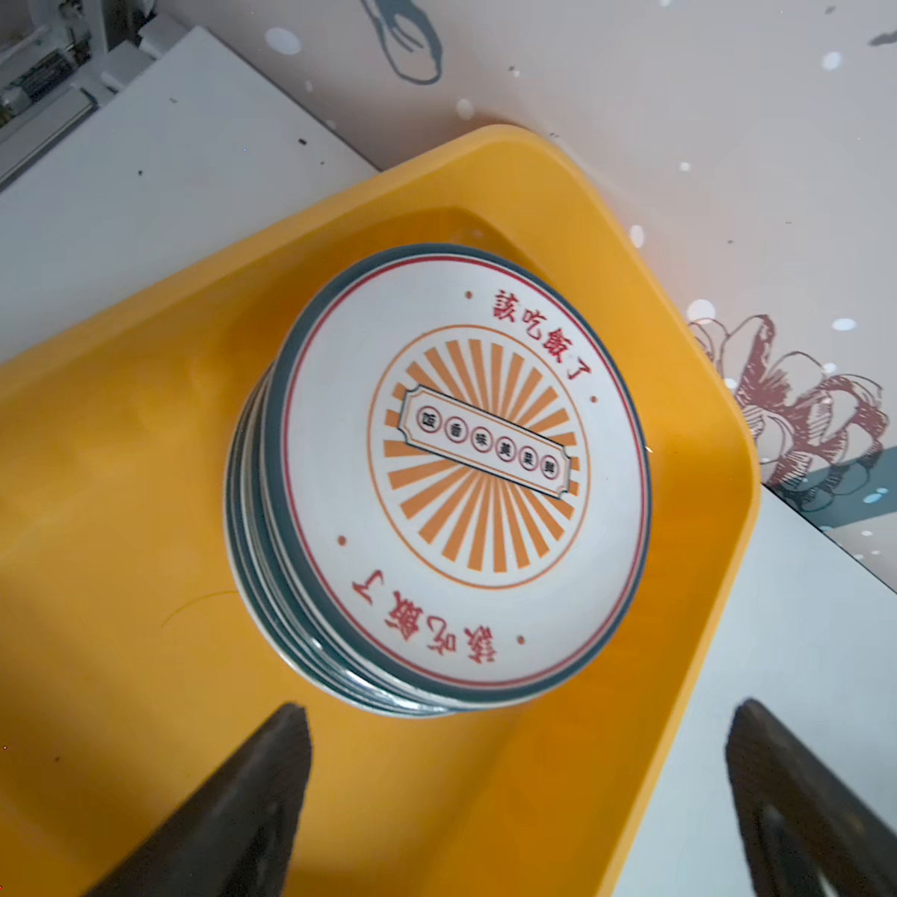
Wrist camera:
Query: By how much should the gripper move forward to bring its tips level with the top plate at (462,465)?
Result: 128 mm.
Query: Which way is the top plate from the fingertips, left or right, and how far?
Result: 21 mm to the left.
